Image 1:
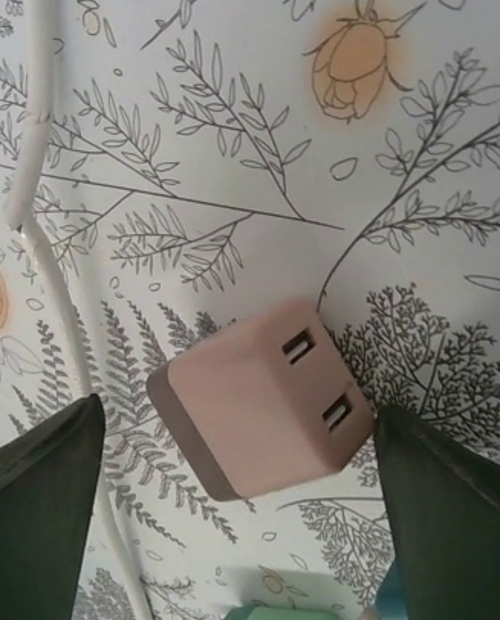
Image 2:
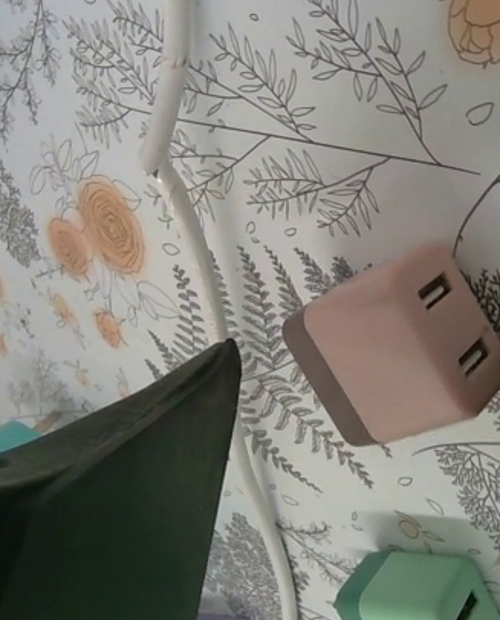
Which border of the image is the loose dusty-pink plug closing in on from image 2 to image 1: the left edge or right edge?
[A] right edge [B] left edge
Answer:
B
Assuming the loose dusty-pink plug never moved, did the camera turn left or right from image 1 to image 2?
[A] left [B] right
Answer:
A
